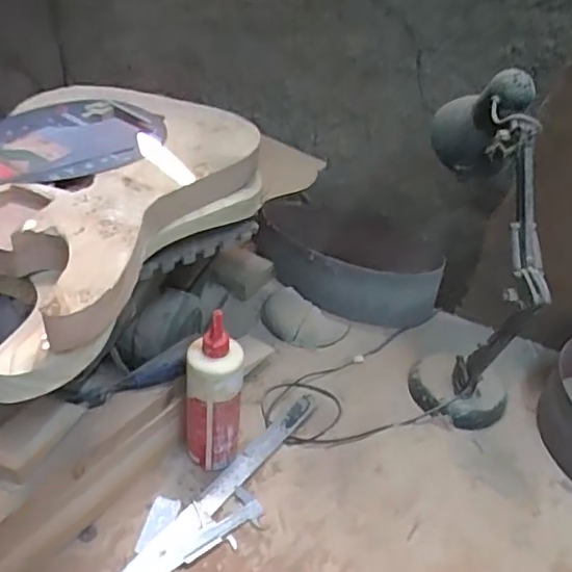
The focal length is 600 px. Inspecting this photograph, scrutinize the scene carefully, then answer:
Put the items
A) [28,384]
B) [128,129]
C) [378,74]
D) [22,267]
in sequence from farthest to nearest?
1. [378,74]
2. [128,129]
3. [22,267]
4. [28,384]

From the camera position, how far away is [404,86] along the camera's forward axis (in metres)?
1.033

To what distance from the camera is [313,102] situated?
106.8 centimetres

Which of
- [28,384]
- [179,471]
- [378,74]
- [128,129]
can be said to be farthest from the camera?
[378,74]

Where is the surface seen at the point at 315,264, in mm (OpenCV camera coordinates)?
(50, -36, 1012)

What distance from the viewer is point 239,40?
1.047 metres

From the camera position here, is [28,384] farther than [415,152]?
No

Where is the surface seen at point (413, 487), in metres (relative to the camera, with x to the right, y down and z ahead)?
(0.165, 0.261, 0.778)

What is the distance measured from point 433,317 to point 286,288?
0.866 feet

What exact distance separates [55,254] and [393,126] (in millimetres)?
708

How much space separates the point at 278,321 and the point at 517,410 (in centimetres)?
39.7

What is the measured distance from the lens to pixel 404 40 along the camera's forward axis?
97.5 cm

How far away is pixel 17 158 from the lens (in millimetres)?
612

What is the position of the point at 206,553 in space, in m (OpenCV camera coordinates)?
(-0.091, 0.306, 0.685)

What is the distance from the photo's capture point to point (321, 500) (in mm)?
754

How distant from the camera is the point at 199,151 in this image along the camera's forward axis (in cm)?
69.7

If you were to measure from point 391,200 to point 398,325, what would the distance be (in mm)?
262

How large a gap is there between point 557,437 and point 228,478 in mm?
443

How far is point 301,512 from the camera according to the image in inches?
29.07

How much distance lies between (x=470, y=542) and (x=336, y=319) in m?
0.413

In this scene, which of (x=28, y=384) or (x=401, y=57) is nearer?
(x=28, y=384)

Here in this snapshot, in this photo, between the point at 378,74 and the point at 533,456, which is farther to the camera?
the point at 378,74

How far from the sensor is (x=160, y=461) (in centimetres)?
77.8
